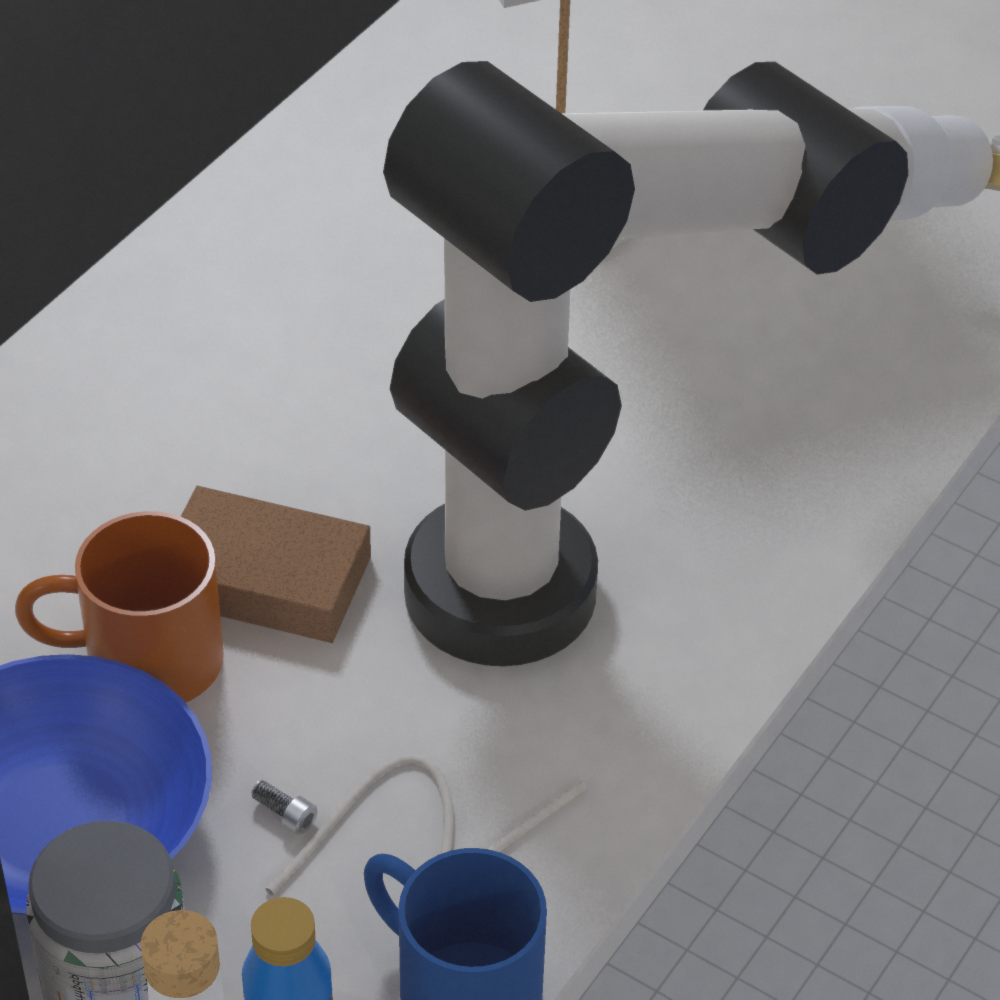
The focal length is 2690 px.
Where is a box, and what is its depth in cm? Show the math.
Pixel: (281, 562)
Edges: (255, 624), (282, 505)
Size in the image = sqrt((282 - 255)**2 + (624 - 505)**2) = 122 px
Actual size ~ 7.5 cm
Depth = focal length * actual size / size in the image = 2690 * 7.5 / 122 = 165.4 cm
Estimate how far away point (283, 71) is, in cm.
221.2
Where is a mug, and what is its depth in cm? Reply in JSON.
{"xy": [464, 925], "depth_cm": 139.8}
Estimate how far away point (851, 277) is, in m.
1.77
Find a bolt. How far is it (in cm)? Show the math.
Pixel: (286, 807)
Edges: (254, 787), (312, 823)
Size in the image = sqrt((312 - 254)**2 + (823 - 787)**2) = 68 px
Actual size ~ 3.7 cm
Depth = focal length * actual size / size in the image = 2690 * 3.7 / 68 = 146.4 cm
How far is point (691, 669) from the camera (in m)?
1.54
